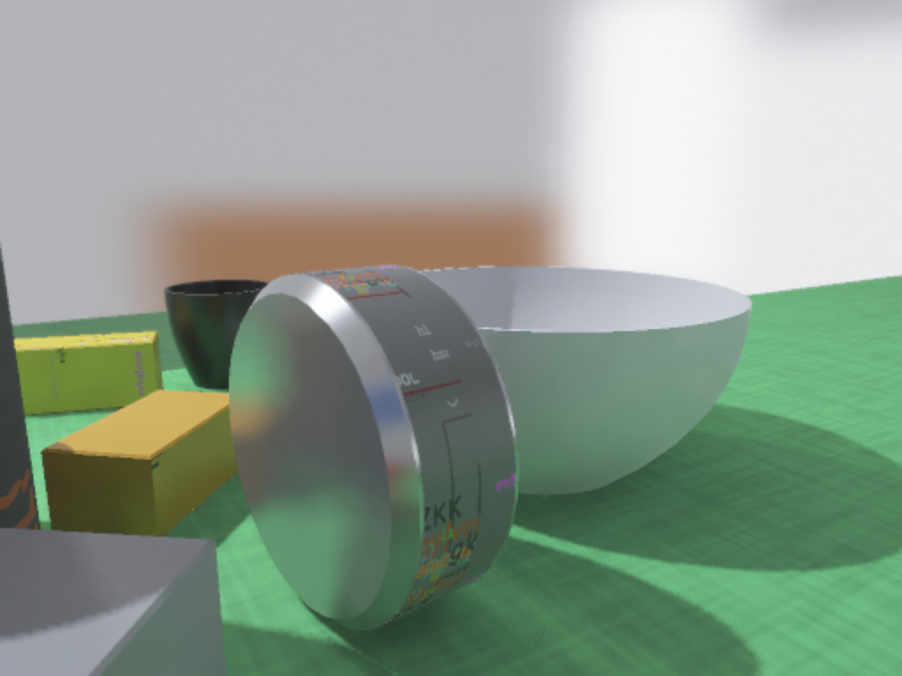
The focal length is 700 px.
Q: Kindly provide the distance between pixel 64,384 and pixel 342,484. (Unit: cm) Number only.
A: 23.2
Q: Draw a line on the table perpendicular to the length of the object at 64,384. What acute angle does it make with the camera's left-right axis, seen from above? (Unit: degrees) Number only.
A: 74
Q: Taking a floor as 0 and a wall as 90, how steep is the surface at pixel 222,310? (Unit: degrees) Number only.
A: 87
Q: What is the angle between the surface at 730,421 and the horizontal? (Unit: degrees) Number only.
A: 0
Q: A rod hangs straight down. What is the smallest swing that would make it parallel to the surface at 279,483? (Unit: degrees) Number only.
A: 0
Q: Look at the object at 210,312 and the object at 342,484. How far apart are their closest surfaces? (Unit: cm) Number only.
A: 14.9
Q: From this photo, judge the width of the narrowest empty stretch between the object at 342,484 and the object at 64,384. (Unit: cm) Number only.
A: 15.2
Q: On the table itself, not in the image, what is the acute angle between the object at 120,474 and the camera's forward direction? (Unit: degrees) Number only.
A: 10
